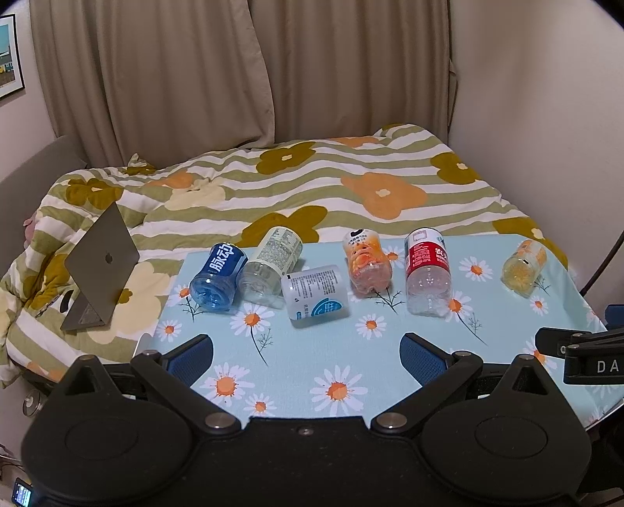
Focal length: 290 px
(1) Please report the distance between the lens and the striped flower quilt @ column 312, row 183. Use inches.
Solution: 36.9 in
(2) Guess how far the open laptop @ column 99, row 265 is from the lens. Use inches.
Solution: 23.8 in
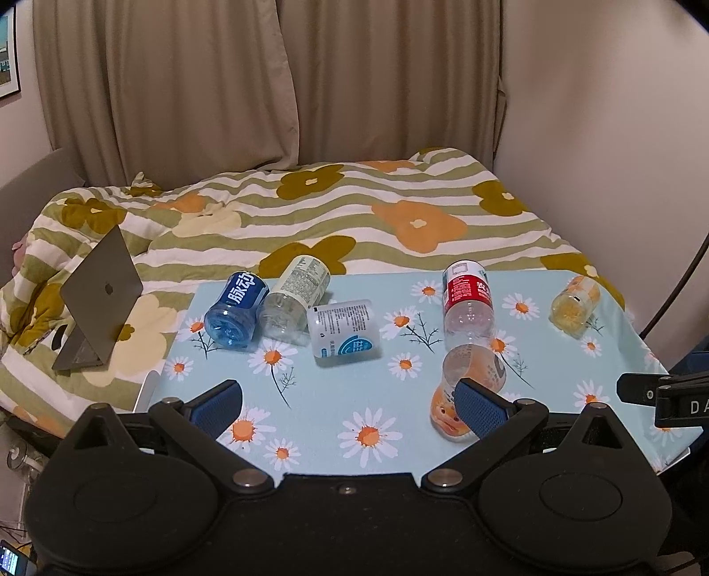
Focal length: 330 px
(3) Please report the distance between the lens and the yellow cup @ column 574, row 305. Use inches.
Solution: 14.8 in
(4) Guess how far the orange-label cup @ column 487, row 367 is from the lens. Use inches.
Solution: 10.6 in
